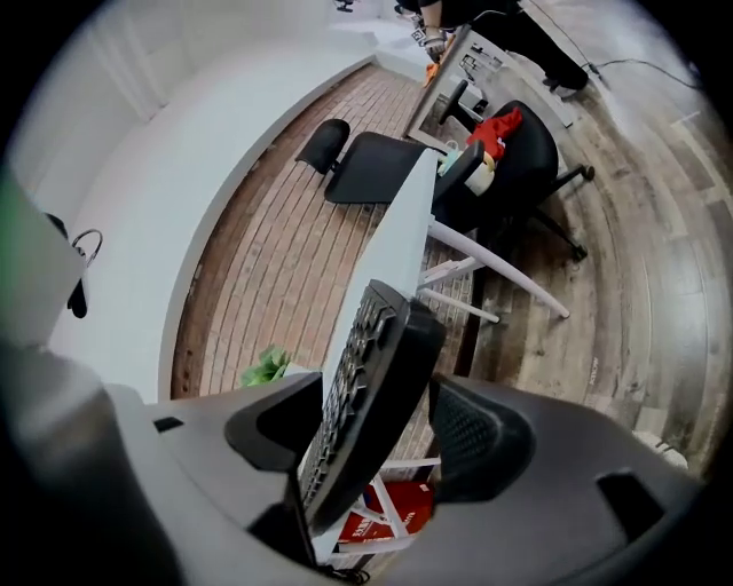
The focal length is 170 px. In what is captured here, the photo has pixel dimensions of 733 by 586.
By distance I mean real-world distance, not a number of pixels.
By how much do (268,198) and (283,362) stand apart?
2.457ft

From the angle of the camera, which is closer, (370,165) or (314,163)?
(314,163)

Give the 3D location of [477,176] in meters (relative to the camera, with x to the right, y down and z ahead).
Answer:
(0.317, -0.352, 0.423)

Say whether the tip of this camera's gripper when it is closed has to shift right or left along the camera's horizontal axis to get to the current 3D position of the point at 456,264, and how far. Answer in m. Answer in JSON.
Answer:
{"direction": "right", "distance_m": 0.214}

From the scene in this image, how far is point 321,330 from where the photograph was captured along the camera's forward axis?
69.0 centimetres

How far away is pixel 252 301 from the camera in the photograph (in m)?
0.634

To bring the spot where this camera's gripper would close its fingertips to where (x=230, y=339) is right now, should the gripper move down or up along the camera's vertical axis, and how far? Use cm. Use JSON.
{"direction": "down", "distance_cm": 14.0}

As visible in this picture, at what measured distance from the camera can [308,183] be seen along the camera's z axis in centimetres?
74.1

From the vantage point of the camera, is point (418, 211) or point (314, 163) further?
point (314, 163)

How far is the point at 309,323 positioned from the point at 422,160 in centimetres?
65.7

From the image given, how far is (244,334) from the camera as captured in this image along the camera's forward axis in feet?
2.006

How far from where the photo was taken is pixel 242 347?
1.977 ft

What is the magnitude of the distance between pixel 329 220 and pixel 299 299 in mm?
376

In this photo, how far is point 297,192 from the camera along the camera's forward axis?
0.723m

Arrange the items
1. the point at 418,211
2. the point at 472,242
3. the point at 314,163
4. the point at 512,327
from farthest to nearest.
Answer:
the point at 512,327, the point at 314,163, the point at 472,242, the point at 418,211

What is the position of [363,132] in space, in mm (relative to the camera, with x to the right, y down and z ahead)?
(-45, -858, 734)

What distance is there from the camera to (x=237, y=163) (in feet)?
1.771

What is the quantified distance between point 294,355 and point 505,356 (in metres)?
0.932

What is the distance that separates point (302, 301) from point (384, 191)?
0.558 meters

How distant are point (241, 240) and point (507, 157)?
1042 millimetres

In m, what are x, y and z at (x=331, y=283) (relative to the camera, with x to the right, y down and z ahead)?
(-0.170, -0.040, 0.720)

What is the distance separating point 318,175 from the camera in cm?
75.8

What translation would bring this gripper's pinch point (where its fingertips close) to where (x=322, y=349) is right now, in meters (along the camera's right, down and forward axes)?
(-0.197, 0.181, 0.576)

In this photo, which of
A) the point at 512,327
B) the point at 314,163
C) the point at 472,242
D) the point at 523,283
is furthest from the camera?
the point at 512,327

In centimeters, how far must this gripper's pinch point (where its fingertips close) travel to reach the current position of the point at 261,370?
30.3

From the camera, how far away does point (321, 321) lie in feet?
2.277

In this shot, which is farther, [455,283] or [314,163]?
[455,283]
